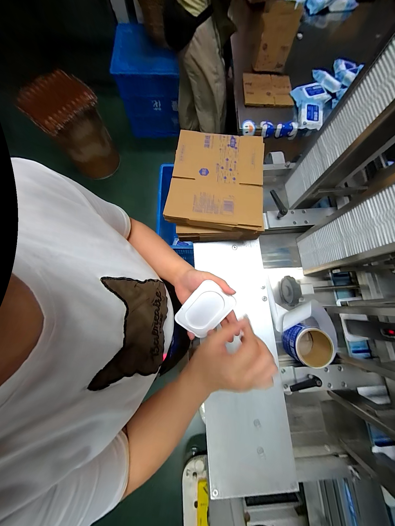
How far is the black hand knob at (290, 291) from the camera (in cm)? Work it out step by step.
Endpoints: (289, 276), (289, 306)
Actual size ≈ 7.9 cm
Size in pixels = 306 - 276 = 30 px
Focal length ≈ 180 px
Distance = focal length · actual size / size in pixels = 180 · 7.9 / 30 = 47.4 cm
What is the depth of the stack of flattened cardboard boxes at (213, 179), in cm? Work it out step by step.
Endpoints: (213, 134), (213, 240)
Actual size ≈ 27.3 cm
Size in pixels = 240 - 134 = 106 px
Distance = focal length · actual size / size in pixels = 180 · 27.3 / 106 = 46.4 cm
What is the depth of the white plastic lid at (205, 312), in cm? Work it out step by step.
Endpoints: (222, 290), (187, 331)
Actual size ≈ 10.0 cm
Size in pixels = √((222 - 187)² + (331 - 290)²) = 54 px
Distance = focal length · actual size / size in pixels = 180 · 10.0 / 54 = 33.3 cm
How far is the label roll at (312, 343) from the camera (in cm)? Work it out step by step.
Endpoints: (282, 345), (334, 345)
Actual size ≈ 12.5 cm
Size in pixels = 334 - 282 = 52 px
Distance = focal length · actual size / size in pixels = 180 · 12.5 / 52 = 43.3 cm
